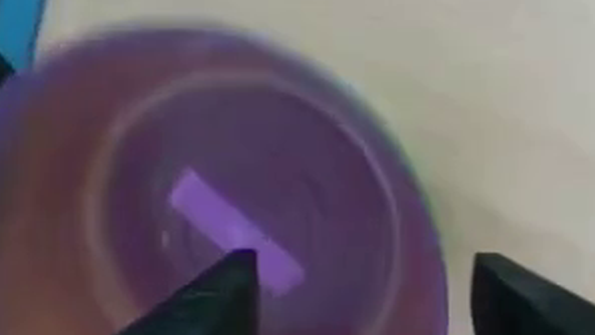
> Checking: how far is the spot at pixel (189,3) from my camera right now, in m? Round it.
0.17 m.
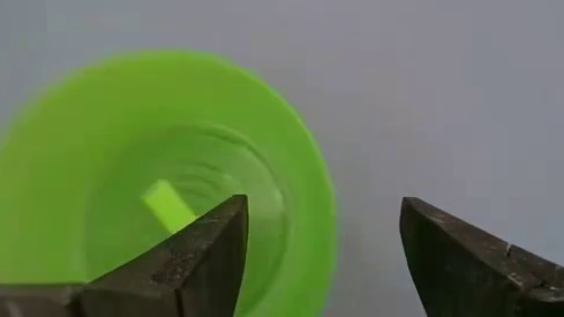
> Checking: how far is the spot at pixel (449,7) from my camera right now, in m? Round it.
0.18 m.
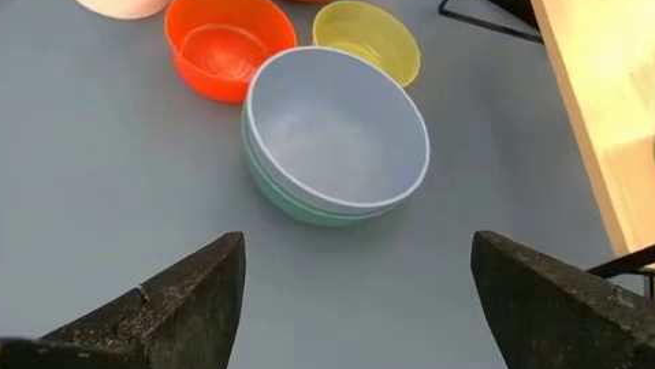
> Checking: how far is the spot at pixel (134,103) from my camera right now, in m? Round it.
0.39 m.
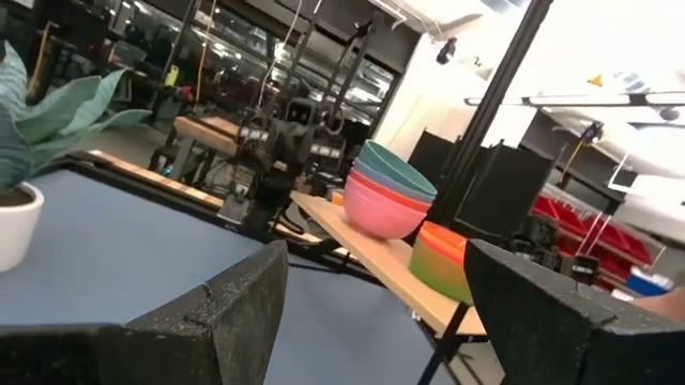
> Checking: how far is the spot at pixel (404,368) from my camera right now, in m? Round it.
0.54 m.
